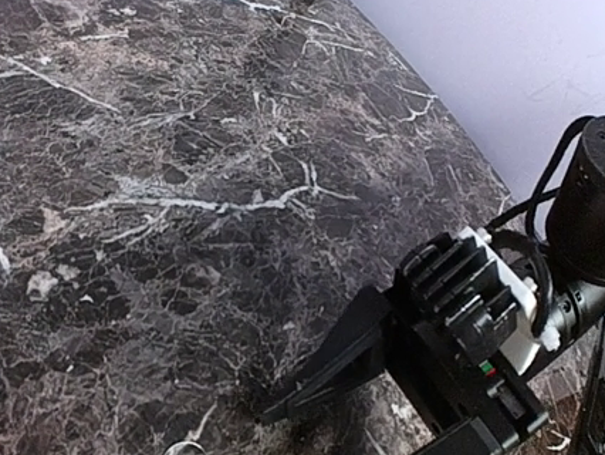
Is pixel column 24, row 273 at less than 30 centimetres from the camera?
yes
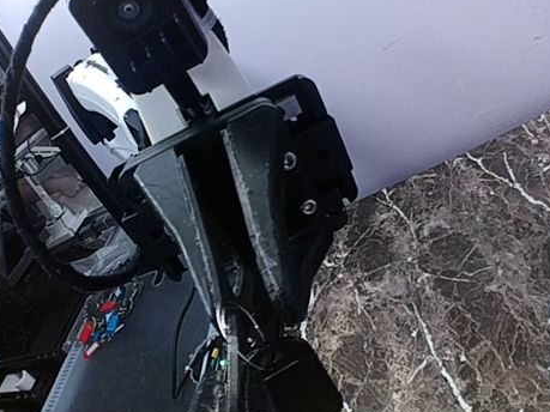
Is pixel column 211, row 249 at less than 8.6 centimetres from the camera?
no
